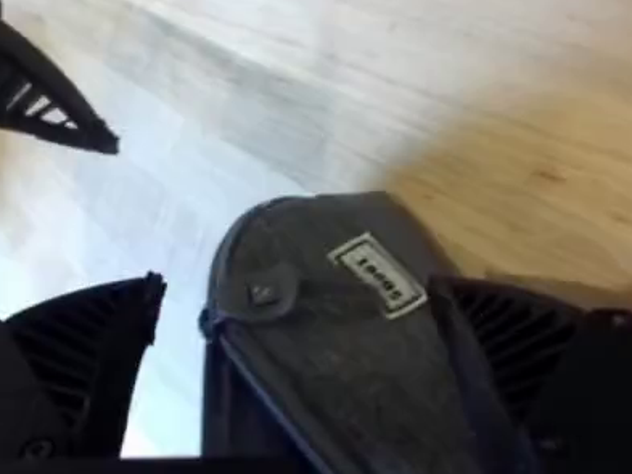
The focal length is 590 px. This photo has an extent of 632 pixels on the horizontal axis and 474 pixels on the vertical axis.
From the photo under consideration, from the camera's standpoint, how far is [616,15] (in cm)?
22.6

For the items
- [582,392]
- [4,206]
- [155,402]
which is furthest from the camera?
[4,206]

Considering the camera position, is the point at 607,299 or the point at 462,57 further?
the point at 462,57

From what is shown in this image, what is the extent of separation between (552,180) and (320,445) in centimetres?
13.6

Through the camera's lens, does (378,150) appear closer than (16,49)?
No

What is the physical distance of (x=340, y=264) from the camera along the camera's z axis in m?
0.226

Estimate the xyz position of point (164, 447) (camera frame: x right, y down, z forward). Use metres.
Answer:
(-0.090, 0.126, 0.347)

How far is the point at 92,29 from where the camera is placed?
431 millimetres

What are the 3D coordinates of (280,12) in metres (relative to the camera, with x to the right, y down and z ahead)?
(-0.020, -0.124, 0.324)

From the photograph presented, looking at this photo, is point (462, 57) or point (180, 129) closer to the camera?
point (462, 57)

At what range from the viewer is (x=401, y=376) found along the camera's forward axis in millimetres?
197

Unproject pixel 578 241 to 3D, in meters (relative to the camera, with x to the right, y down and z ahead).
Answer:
(0.098, 0.002, 0.226)

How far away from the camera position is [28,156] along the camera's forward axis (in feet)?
1.543

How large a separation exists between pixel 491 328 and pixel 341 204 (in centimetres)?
11.2

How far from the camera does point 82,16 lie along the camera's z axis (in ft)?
1.447

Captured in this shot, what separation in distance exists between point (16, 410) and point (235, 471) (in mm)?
49

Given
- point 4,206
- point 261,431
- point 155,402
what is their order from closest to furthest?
point 261,431 → point 155,402 → point 4,206

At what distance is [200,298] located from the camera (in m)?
0.341

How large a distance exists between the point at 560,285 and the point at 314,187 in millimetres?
126

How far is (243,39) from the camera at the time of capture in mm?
339

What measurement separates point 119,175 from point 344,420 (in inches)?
10.88

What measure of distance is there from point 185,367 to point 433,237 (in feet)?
0.557

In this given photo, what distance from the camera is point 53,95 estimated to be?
189mm
